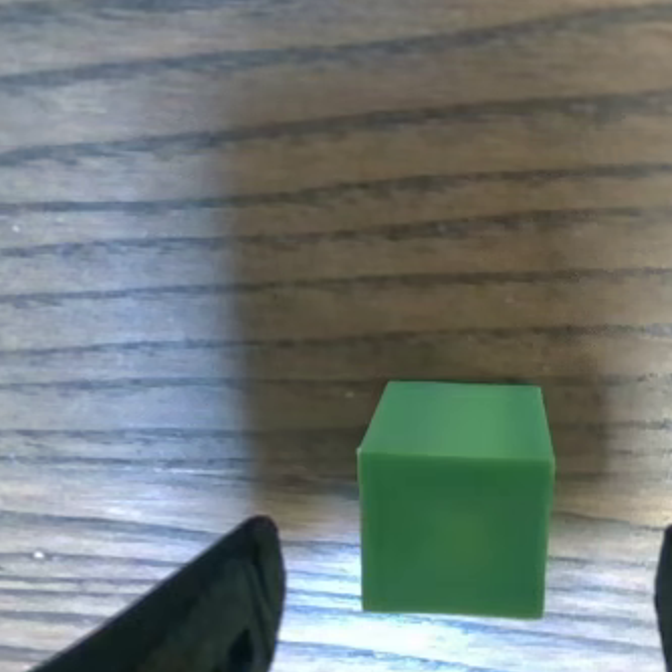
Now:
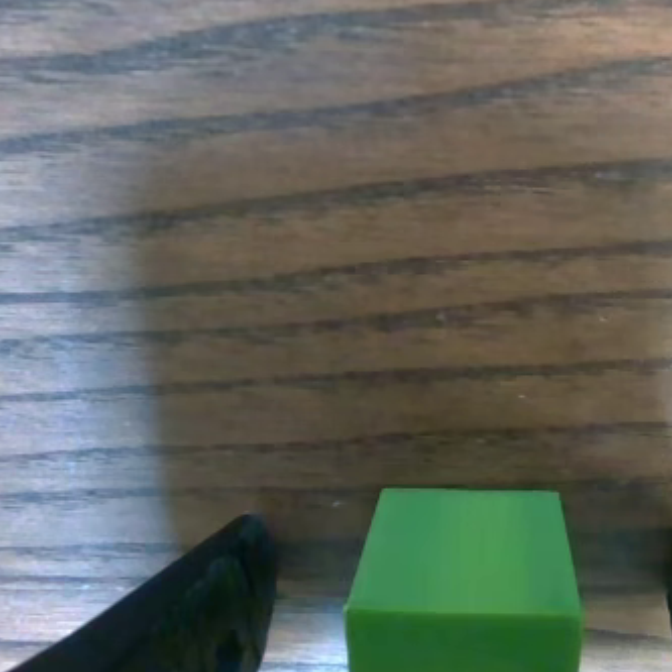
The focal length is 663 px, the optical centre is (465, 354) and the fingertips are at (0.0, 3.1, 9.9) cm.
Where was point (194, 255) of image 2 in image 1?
[234, 171]
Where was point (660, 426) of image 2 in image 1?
[627, 329]
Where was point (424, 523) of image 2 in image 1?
[424, 404]
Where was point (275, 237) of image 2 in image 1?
[302, 156]
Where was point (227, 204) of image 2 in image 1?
[261, 128]
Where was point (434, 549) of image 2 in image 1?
[433, 417]
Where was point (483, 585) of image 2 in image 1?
[473, 439]
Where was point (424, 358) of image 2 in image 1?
[427, 264]
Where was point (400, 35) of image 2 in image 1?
out of view
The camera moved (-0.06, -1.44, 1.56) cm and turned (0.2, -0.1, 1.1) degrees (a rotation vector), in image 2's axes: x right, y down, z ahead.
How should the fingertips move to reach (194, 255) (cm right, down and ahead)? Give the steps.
Same point in image 1: (234, 171)
Lens distortion: small
Corrected for the turn = (234, 171) rotated by (-0.2, 0.1, -1.1) degrees = (232, 178)
Shift in y = 178 - 255 = -77 px
Pixels from centre = 178 - 354 = -176 px
Depth = (focal length × move down - pixels from centre × move ahead) / shift = (663 × (-1.44) - (-176) × 1.56) / (-77) = (-954.72 - (-274.56)) / (-77) = -680.16 / (-77) = 8.8 cm
Right of the camera = (x - centre x) × depth / focal length = (194 - 465) × 8.8 / 663 = -3.6 cm
Down from the camera = (y - centre y) × depth / focal length = (255 - 354) × 8.8 / 663 = -1.3 cm
Offset = (right, down, depth) - fingertips = (-3.6, -1.3, 8.8) - (0.0, 3.1, 9.9) = (-3.6, -4.4, -1.1) cm
Would closing now pinch that exact spot? no
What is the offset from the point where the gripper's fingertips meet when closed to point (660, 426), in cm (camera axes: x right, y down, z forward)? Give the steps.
Same point in image 1: (627, 329)
Lens distortion: small
Corrected for the turn = (627, 329) rotated by (-0.2, 0.1, -1.1) degrees = (628, 328)
Shift in y = 328 - 426 = -98 px
Pixels from centre = 328 - 354 = -26 px
Depth = (focal length × move down - pixels from centre × move ahead) / shift = (663 × (-1.44) - (-26) × 1.56) / (-98) = (-954.72 - (-40.56)) / (-98) = -914.16 / (-98) = 9.3 cm
Right of the camera = (x - centre x) × depth / focal length = (660 - 465) × 9.3 / 663 = 2.7 cm
Down from the camera = (y - centre y) × depth / focal length = (426 - 354) × 9.3 / 663 = 1.0 cm
Offset = (right, down, depth) - fingertips = (2.7, 1.0, 9.3) - (0.0, 3.1, 9.9) = (2.7, -2.1, -0.6) cm
Would closing now pinch that exact spot? no
